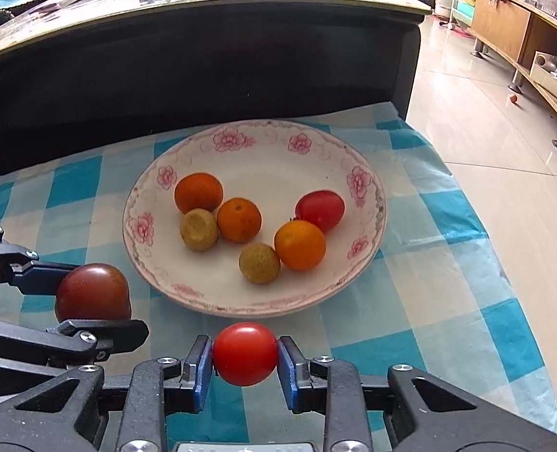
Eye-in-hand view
How far would I have to move to get from the spot at (x=448, y=270) to the spot at (x=107, y=141) in a straight line?
a: 63.5cm b: 215.6cm c: 117.0cm d: 34.4cm
d
quick q: the spot at (x=448, y=270) farther from cam than the spot at (x=388, y=443)?
a: Yes b: No
a
What distance separates the spot at (x=388, y=443) from the spot at (x=549, y=174)?
a: 204.7cm b: 99.5cm
b
What's the range from the camera to the spot at (x=107, y=141)?
a: 51.5cm b: 23.0cm c: 15.4cm d: 34.5cm
d
Compare the spot at (x=464, y=289) with the spot at (x=549, y=174): which one is closer to the camera?
a: the spot at (x=549, y=174) b: the spot at (x=464, y=289)
b
Is it the spot at (x=492, y=314) or the spot at (x=223, y=120) that's closer to the camera?
a: the spot at (x=492, y=314) b: the spot at (x=223, y=120)
a
How far would I have to move to get from the spot at (x=223, y=120) to the spot at (x=464, y=289) in a straight line?
a: 26.7cm b: 45.0cm c: 76.0cm
a
